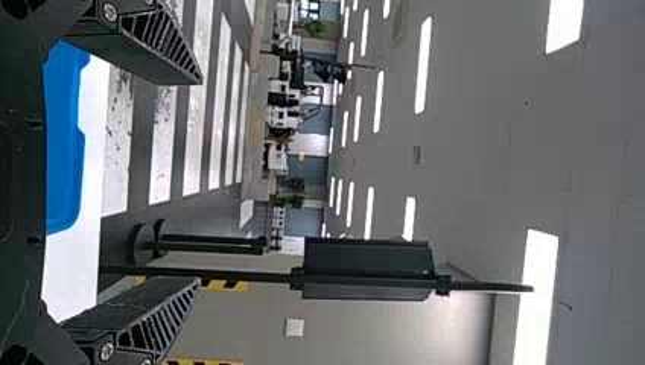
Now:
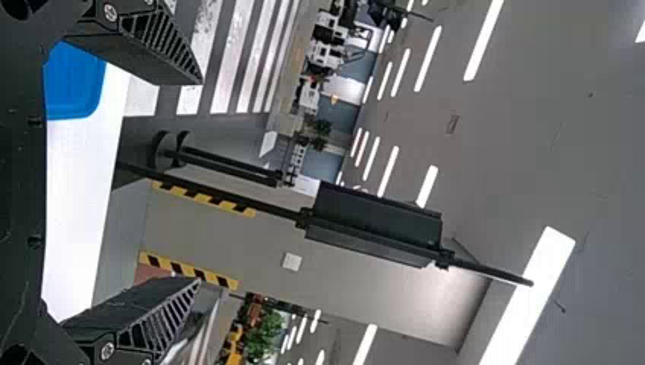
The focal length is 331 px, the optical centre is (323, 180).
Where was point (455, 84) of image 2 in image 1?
[409, 118]
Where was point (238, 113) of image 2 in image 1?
[210, 190]
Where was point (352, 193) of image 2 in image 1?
[339, 242]
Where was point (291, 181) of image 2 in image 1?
[277, 245]
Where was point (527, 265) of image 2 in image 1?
[523, 271]
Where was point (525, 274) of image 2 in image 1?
[524, 281]
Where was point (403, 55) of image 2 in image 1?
[356, 102]
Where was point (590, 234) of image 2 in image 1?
[569, 228]
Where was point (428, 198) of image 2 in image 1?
[413, 230]
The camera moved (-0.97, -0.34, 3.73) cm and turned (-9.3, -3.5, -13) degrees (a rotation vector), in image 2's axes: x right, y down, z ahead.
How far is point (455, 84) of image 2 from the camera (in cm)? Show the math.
In image 1: (409, 118)
Lens distortion: small
Corrected for the turn = (409, 118) rotated by (9.3, 3.5, 13) degrees = (454, 84)
Parallax in x = 454 − 455 = -1 px, too small to triangulate
Depth by eye ≈ 429.8 cm
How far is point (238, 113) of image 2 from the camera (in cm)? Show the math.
In image 1: (210, 190)
Lens distortion: small
Corrected for the turn = (210, 190) rotated by (9.3, 3.5, 13) degrees = (237, 113)
Parallax in x = 237 − 238 = -1 px, too small to triangulate
Depth by eye ≈ 382.9 cm
